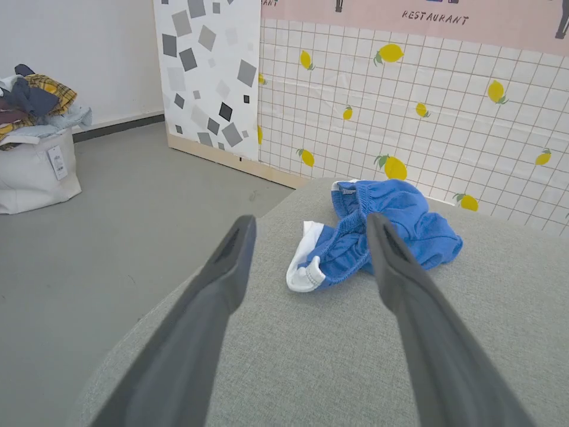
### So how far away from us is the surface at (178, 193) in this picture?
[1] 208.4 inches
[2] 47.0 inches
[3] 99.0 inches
2

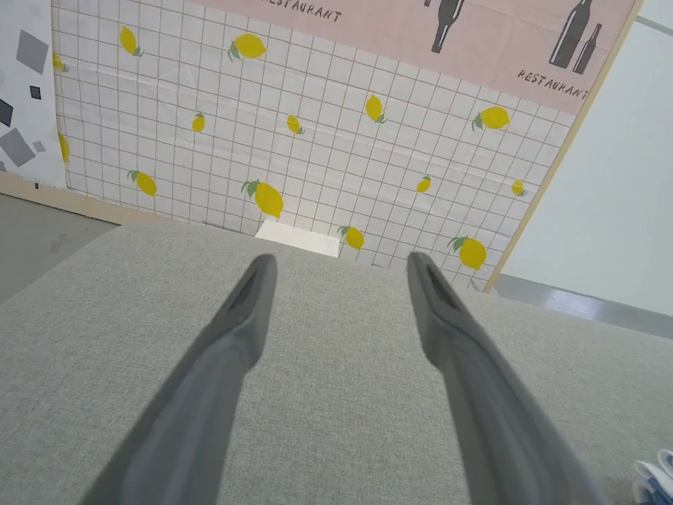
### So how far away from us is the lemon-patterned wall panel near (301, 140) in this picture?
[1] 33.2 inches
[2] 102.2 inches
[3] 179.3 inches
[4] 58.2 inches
1

